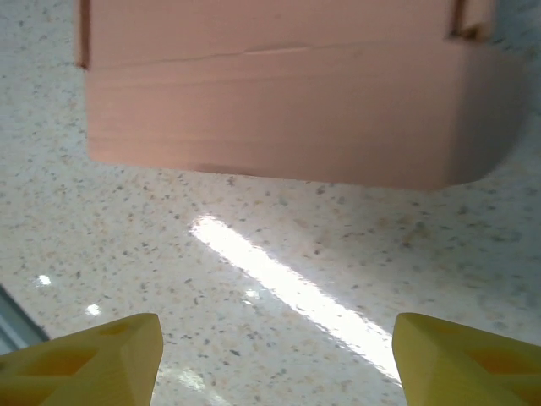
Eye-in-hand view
Estimate the camera's range to point <25, 392>.
Answer: 5.9 cm
Figure out whether point <524, 254> or point <106, 297> is nearer the camera.
Answer: Point <524, 254>
Taking point <479, 283> as the closer one, how much farther is point <199, 384>?
Answer: 6.0 cm
Tell me the distance from the viewpoint to point <115, 227>.
Answer: 20.1 cm
Please report the distance between the lens and point <214, 348>.
Answer: 17.6 cm
Point <25, 392> to point <524, 254>, how far?
Answer: 14.6 cm
